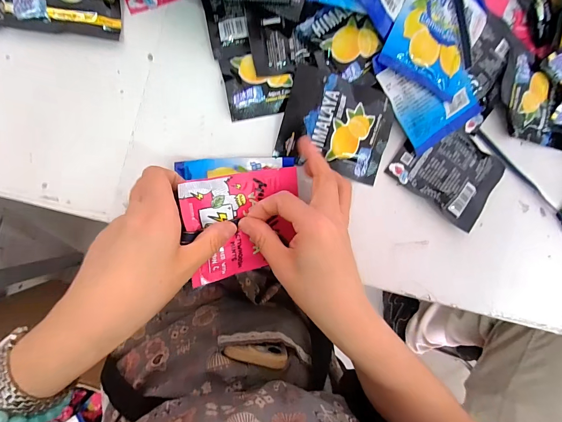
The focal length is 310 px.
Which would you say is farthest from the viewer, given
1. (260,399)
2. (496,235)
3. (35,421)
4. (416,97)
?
(496,235)

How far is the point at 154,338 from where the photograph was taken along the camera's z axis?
1.331 ft

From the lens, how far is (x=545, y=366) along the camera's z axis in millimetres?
596

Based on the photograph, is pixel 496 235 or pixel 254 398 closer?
pixel 254 398

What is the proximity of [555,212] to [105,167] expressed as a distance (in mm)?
464

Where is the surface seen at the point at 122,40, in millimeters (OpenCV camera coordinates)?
(-141, -151, 278)

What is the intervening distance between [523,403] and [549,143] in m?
0.555

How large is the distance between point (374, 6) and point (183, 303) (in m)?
0.403

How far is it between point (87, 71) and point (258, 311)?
1.069ft

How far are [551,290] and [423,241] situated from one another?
172mm

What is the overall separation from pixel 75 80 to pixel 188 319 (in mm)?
299

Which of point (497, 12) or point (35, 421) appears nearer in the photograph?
point (35, 421)

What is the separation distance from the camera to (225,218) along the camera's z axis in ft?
0.851

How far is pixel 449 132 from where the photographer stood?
32.4cm

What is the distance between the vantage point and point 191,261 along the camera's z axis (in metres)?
0.225

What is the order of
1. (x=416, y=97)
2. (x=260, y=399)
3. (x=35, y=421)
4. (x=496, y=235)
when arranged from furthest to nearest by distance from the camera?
(x=496, y=235) → (x=416, y=97) → (x=260, y=399) → (x=35, y=421)

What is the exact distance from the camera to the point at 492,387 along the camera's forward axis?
604mm

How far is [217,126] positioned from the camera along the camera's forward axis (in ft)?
0.961

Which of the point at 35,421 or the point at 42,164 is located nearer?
the point at 35,421

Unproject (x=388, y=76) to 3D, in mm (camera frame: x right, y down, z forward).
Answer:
(103, -128, 299)

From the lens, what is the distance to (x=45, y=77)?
269 millimetres

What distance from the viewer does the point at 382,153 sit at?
0.312 metres

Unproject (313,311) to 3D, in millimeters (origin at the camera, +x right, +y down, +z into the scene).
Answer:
(24, 74, 229)
